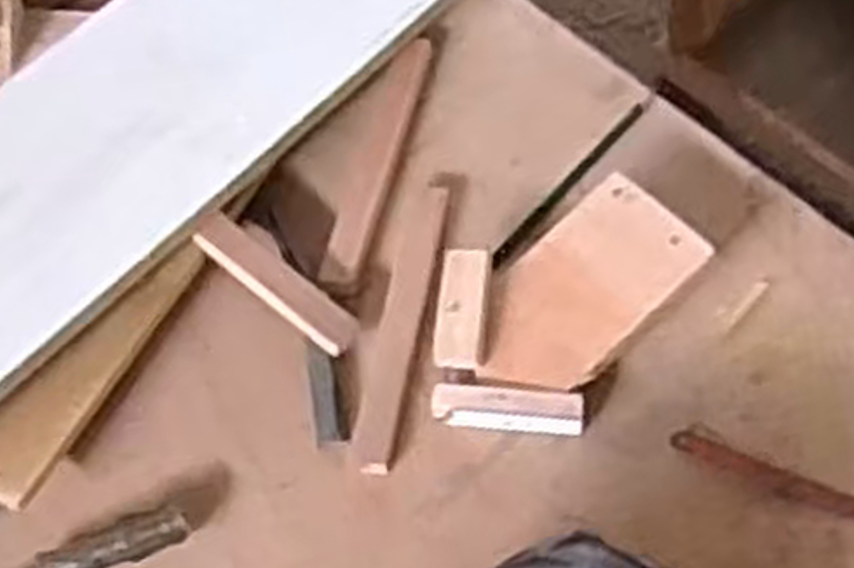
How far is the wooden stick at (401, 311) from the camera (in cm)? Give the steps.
Opposite edges: (432, 180), (359, 470)
Actual size ≈ 18.3 cm
Apparent size = √((432 − 359)² + (470 − 180)²) = 299 px
Focal length ≈ 1370 px
Distance from the camera = focal length × actual size / apparent size = 1370 × 18.3 / 299 = 83.8 cm
